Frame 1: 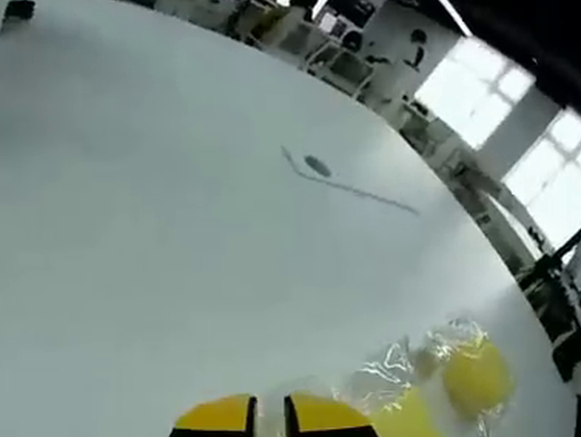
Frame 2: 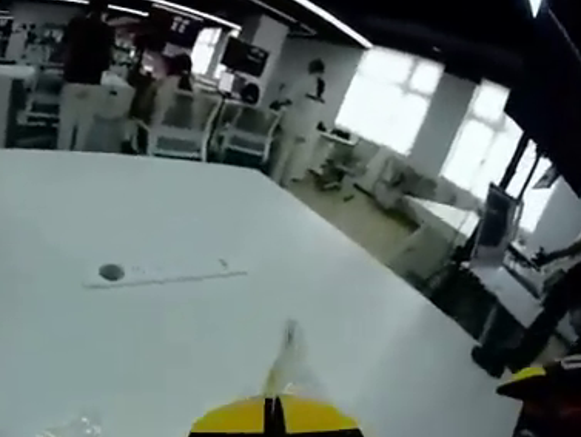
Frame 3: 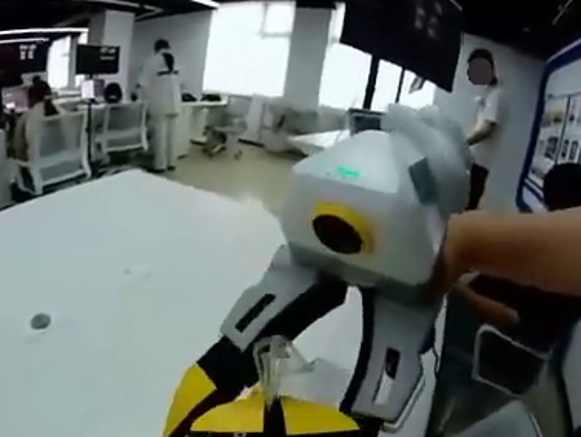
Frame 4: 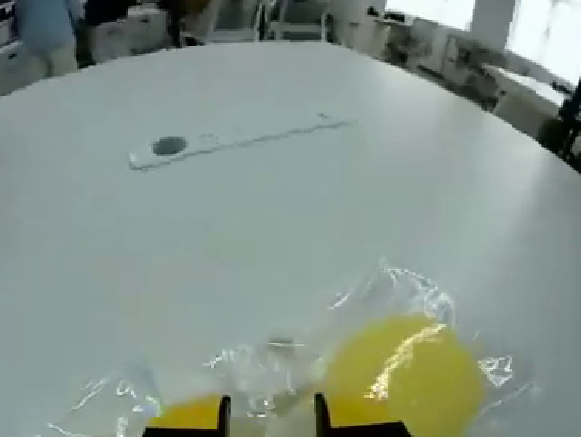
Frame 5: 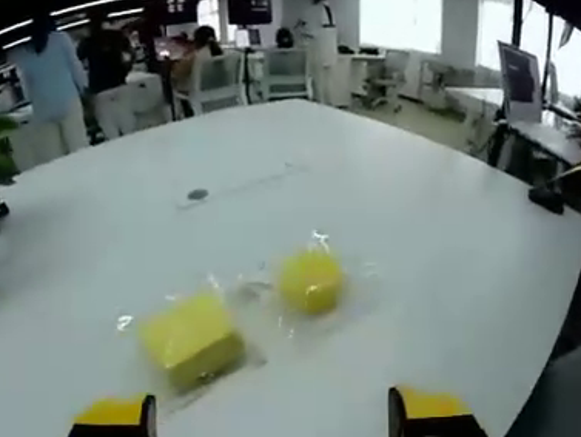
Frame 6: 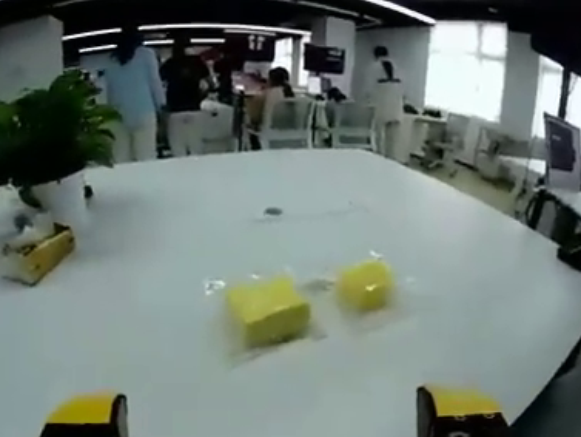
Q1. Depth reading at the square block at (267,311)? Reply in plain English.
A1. The distance between the lens and the square block at (267,311) is 366 mm.

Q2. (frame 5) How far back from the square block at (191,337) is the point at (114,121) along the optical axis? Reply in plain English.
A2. Behind the square block at (191,337), at a greater camera distance, sits the point at (114,121), by 2258 mm.

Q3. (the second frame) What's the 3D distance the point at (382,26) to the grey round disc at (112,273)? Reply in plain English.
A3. Measured in 3D, the distance from the point at (382,26) to the grey round disc at (112,273) is 4912 mm.

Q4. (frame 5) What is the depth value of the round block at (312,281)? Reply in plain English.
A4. The distance from the camera to the round block at (312,281) is 357 mm.

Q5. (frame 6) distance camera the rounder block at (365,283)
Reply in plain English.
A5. Relative to the camera, the rounder block at (365,283) sits at a depth of 444 mm.

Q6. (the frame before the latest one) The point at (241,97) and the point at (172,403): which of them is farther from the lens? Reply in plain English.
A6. Comparing the point at (241,97) with the point at (172,403), the object at greater depth is the point at (241,97).

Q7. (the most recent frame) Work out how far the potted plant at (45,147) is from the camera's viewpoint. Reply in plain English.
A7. Measured from the camera, the potted plant at (45,147) is 452 mm away.

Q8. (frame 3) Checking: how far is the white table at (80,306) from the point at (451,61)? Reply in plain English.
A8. The Euclidean distance from the white table at (80,306) to the point at (451,61) measures 1318 mm.

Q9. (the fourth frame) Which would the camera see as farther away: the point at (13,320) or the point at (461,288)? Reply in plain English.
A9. In terms of distance to the camera, between the point at (13,320) and the point at (461,288) the larger belongs to the point at (461,288).

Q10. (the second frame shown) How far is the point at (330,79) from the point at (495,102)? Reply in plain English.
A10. The distance from the point at (330,79) to the point at (495,102) is 3064 mm.

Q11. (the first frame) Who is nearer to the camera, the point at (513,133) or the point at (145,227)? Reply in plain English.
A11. Of the point at (513,133) and the point at (145,227), the lower depth value goes to the point at (145,227).

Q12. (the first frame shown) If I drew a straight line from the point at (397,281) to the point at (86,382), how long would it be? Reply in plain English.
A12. The segment joining the point at (397,281) and the point at (86,382) has a length of 299 mm.

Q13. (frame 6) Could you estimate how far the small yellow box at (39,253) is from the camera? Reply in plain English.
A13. Relative to the camera, the small yellow box at (39,253) sits at a depth of 416 mm.

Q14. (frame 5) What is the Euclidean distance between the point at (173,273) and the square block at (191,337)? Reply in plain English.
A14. The vector from the point at (173,273) to the square block at (191,337) has a length of 154 mm.

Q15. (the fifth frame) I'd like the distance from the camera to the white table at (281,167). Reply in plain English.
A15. The range from the camera to the white table at (281,167) is 713 mm.

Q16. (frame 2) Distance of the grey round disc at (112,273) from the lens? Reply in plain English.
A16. The depth of the grey round disc at (112,273) is 446 mm.

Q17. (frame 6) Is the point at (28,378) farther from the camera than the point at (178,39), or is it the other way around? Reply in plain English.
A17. Of the point at (28,378) and the point at (178,39), the one farther from the camera is the point at (178,39).

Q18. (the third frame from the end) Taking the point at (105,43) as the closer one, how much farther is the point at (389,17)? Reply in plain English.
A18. Relative to the point at (105,43), the point at (389,17) is further back by 2033 mm.

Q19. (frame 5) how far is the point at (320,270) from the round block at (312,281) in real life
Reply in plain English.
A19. From the round block at (312,281) to the point at (320,270) it is 22 mm.

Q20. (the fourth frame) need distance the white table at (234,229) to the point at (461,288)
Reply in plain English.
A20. Measured in 3D, the distance from the white table at (234,229) to the point at (461,288) is 182 mm.

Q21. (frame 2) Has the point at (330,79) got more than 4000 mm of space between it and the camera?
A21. Yes.

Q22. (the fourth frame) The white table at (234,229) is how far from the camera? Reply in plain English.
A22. From where the picture was taken, the white table at (234,229) is about 248 mm away.

